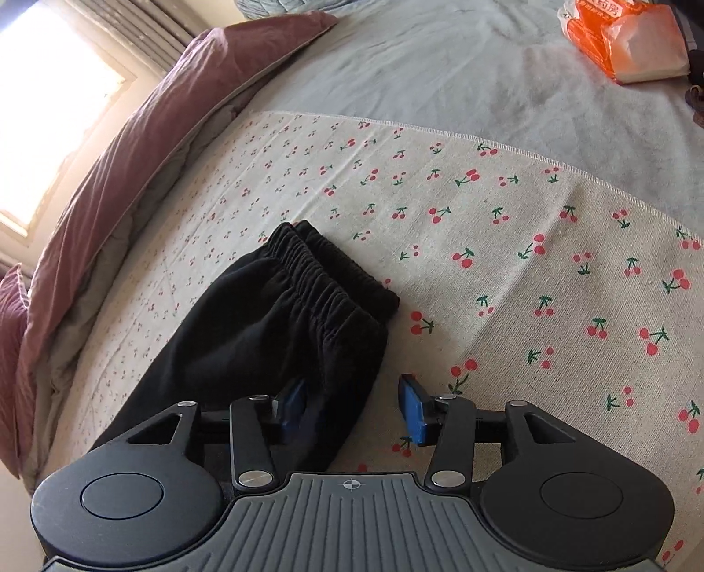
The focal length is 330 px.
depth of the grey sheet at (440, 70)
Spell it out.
twenty-seven centimetres

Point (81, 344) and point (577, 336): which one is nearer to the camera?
point (577, 336)

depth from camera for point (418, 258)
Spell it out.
nineteen centimetres

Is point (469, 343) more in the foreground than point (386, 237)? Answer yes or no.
yes

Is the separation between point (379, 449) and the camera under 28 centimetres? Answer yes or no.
yes

